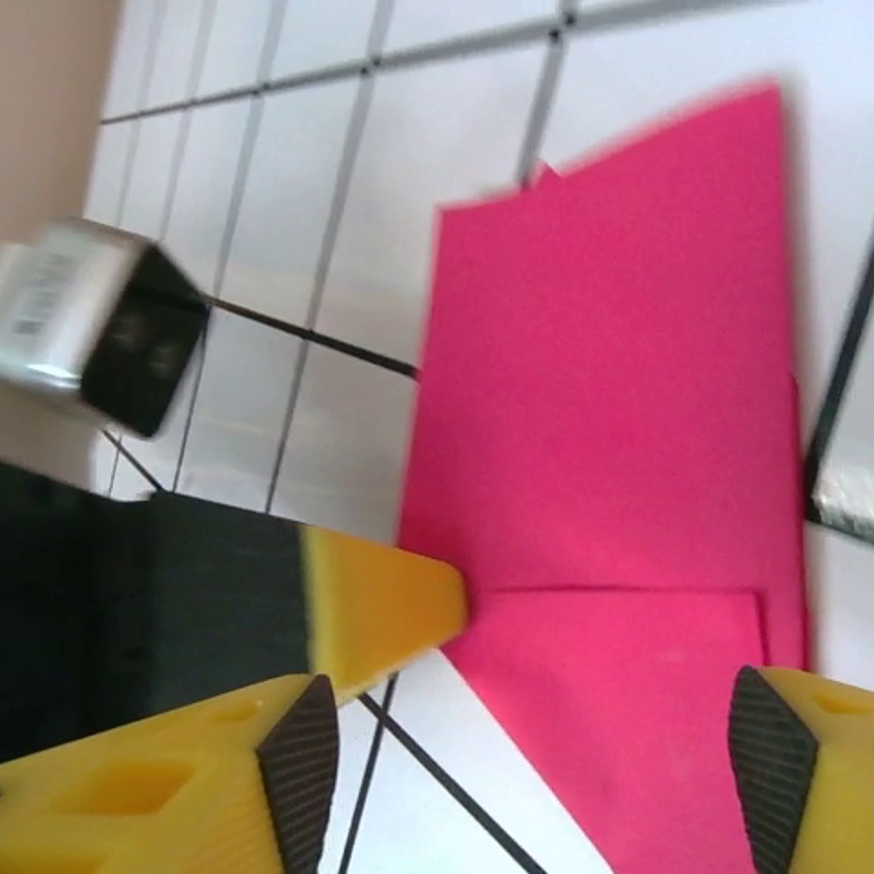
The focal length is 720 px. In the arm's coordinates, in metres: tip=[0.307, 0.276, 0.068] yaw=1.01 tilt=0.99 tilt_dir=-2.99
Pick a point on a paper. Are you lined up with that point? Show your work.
Paper: pixel (605, 447)
Going straight down, the gripper lands at: (756, 674)
Offset right in the picture ~ -0.028 m
Offset up in the picture ~ 0.047 m
Picture right, in the arm's axes = (cos(yaw), sin(yaw)) = (cos(1.01), sin(1.01)) = (0.532, 0.847)
Picture up, in the arm's axes = (-sin(yaw), cos(yaw)) = (-0.847, 0.532)
Move = offset right * picture right + offset up * picture up = -0.028 * (0.532, 0.847) + 0.047 * (-0.847, 0.532) = (-0.055, 0.001) m
Target = tip + move = (0.307, 0.276) + (-0.055, 0.001) = (0.252, 0.277) m
Length of the move = sqrt((-0.055)**2 + 0.001**2) = 0.055 m
Lined up (within 0.02 m)? 0.055 >= 0.02, so no
